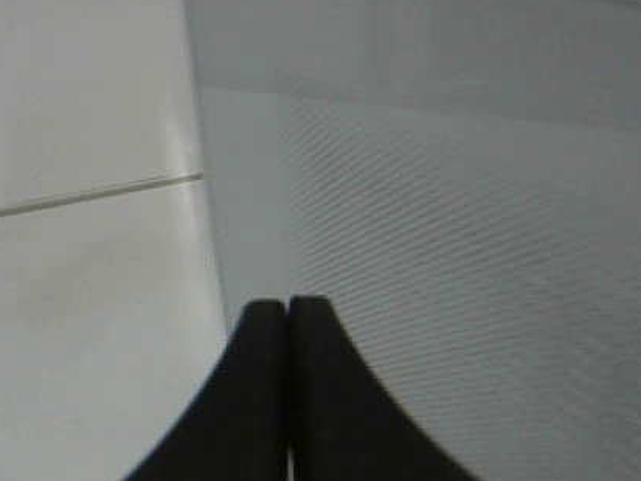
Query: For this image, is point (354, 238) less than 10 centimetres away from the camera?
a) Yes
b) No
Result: b)
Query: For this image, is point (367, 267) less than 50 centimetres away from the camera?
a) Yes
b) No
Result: a)
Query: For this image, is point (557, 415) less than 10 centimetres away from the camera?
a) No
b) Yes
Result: a)
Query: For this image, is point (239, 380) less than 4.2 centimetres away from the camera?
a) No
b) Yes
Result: a)
